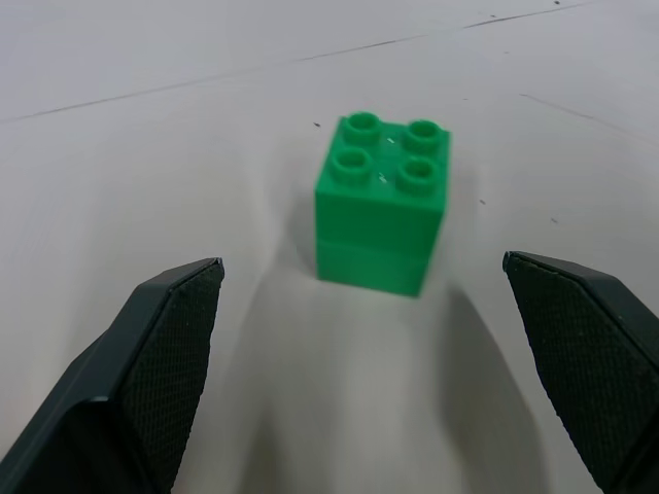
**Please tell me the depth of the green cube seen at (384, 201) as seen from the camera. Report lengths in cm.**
9.6 cm

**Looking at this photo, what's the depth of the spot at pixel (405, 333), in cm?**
11.3 cm

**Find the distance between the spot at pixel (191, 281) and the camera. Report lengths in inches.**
3.1 in

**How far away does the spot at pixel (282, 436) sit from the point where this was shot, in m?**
0.096 m

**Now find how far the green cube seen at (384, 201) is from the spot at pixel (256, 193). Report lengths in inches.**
2.5 in

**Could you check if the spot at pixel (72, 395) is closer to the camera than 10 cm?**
yes

